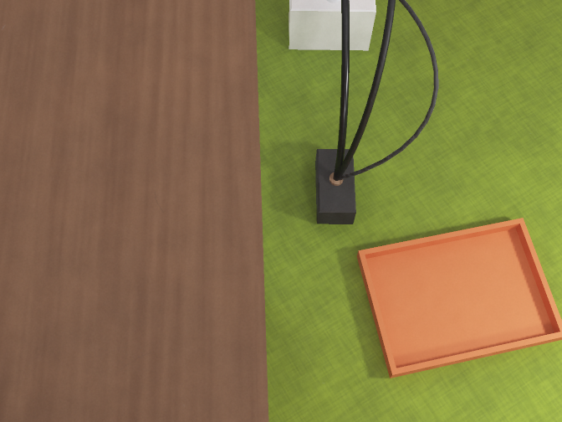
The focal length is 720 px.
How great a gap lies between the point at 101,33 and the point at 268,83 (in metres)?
0.772

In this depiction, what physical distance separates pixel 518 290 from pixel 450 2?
1.650 ft

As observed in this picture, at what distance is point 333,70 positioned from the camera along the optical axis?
1132mm

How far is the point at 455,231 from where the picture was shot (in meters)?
0.999

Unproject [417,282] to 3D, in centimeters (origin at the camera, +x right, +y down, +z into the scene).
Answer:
(18.8, 9.8, 98.7)

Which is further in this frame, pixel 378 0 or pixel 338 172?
pixel 378 0

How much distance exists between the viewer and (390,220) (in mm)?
1028

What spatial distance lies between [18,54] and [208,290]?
0.153m

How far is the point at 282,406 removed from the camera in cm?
92.1

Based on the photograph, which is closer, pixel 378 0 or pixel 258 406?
pixel 258 406

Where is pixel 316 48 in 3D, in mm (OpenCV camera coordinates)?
(56, -257, 1144)

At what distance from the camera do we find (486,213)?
1.034 metres

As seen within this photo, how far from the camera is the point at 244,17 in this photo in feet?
1.198

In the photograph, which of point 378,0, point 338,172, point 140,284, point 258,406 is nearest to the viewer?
point 258,406

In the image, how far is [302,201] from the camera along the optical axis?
1.039 metres

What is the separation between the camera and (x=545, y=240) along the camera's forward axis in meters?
1.018

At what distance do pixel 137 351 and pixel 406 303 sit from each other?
28.36 inches

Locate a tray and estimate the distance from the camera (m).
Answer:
(458, 297), 0.979 m
